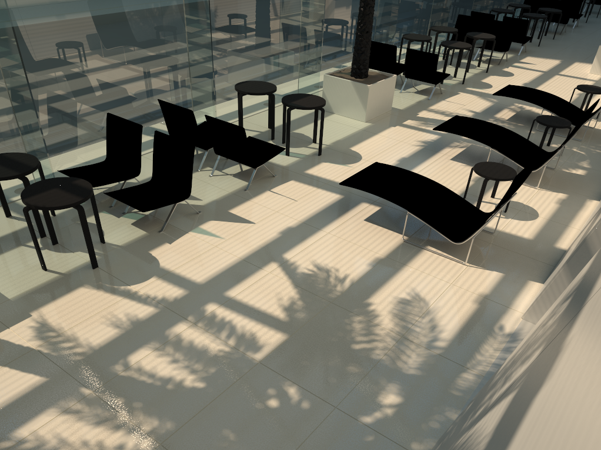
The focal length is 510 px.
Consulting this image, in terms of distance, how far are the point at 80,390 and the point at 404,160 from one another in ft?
20.2

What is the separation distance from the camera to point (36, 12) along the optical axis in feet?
21.1

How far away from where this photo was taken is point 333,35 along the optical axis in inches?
446

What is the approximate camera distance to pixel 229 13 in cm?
883

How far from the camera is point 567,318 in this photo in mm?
1835

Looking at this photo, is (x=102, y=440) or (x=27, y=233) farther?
(x=27, y=233)

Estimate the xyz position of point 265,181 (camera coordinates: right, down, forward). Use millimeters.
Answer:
(-503, -602, 7608)

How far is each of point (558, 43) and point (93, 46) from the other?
14947mm

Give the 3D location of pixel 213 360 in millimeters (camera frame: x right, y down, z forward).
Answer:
(-773, 1184, 4395)

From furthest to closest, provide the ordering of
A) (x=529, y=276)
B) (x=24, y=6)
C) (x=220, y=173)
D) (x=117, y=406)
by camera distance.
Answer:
(x=220, y=173), (x=24, y=6), (x=529, y=276), (x=117, y=406)

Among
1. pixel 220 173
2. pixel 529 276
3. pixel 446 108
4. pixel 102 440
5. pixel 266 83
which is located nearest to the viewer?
pixel 102 440

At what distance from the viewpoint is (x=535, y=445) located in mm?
948

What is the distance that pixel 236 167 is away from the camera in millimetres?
8000

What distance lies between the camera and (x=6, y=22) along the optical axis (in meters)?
5.77

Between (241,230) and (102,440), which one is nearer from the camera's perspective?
(102,440)

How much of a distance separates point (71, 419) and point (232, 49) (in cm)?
692

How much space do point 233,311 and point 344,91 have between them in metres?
6.17

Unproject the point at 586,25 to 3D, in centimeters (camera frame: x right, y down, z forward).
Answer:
(1031, -707, 2016)

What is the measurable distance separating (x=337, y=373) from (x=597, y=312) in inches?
125

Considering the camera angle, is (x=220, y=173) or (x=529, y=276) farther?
(x=220, y=173)

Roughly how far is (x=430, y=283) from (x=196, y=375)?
2.75m

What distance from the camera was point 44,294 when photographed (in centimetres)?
510

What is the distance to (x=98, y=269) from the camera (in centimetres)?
552
